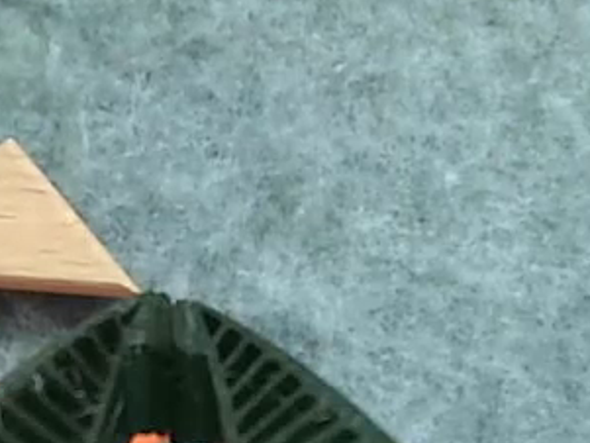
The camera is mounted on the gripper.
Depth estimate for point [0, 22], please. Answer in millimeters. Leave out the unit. 156
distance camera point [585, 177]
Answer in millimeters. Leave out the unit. 162
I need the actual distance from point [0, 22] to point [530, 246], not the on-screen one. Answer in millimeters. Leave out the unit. 102
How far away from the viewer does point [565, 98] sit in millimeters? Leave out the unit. 165
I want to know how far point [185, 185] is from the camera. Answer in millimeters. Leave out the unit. 153
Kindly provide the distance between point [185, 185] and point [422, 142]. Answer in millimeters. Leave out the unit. 43
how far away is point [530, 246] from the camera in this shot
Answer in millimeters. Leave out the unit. 158
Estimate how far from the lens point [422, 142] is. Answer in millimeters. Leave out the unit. 160
